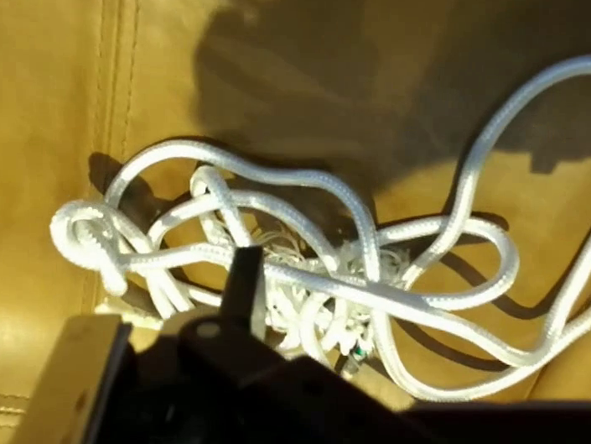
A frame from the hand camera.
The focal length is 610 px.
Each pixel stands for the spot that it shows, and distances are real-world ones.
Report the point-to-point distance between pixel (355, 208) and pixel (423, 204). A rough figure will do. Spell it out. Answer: Twenty-eight millimetres
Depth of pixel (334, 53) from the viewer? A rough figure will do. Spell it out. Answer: Two hundred ten millimetres
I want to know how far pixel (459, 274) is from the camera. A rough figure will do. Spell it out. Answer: Two hundred fifty-four millimetres
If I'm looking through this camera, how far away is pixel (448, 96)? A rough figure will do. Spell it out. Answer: Two hundred fourteen millimetres
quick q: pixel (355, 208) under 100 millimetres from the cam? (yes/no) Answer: No
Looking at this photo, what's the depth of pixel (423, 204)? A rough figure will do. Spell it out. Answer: Two hundred thirty-eight millimetres
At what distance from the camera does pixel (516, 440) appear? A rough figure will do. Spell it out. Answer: Eighty-seven millimetres
